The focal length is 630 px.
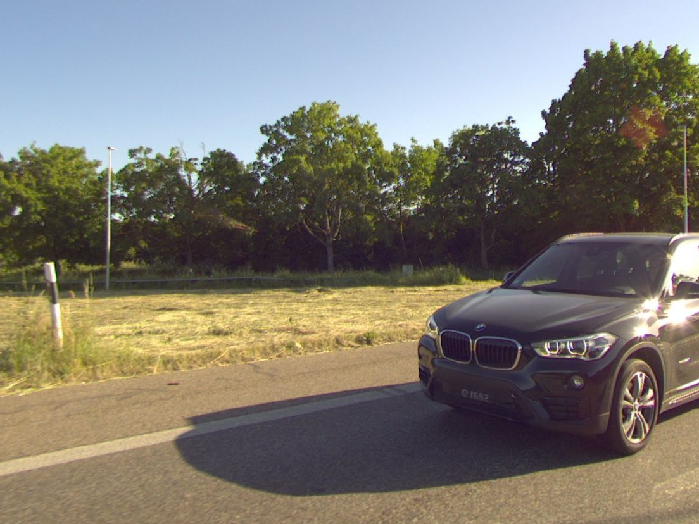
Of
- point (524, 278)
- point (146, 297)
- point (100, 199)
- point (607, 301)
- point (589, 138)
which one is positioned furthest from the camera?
point (100, 199)

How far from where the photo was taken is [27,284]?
40503mm

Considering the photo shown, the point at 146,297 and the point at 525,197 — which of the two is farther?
the point at 525,197

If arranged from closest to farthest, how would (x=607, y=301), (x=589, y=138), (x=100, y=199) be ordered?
(x=607, y=301)
(x=589, y=138)
(x=100, y=199)

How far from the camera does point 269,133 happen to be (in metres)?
46.1

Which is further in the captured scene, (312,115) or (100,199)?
(100,199)

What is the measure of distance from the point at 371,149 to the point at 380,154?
497 centimetres

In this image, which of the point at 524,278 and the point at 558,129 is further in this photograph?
the point at 558,129

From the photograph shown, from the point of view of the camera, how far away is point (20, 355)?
6924 millimetres

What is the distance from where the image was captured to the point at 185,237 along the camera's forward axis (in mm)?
55622

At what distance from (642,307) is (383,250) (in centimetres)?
5521

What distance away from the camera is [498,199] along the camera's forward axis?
43896 mm

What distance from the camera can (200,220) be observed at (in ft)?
154

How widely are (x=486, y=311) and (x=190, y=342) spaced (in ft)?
19.0

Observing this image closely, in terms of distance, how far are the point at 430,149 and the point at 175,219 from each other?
2281 centimetres

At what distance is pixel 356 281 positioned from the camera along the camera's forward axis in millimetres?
36883

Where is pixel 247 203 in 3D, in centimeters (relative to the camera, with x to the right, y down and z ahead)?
(-831, -459, 5146)

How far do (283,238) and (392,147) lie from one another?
13.6m

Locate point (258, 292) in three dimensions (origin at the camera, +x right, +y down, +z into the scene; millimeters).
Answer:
(-4660, 1477, 32560)

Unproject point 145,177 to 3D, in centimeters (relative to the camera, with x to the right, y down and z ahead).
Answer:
(-1485, -598, 4626)

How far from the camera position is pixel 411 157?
54600 millimetres

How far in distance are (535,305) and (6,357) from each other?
5.72 meters

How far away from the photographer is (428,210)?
4633 centimetres
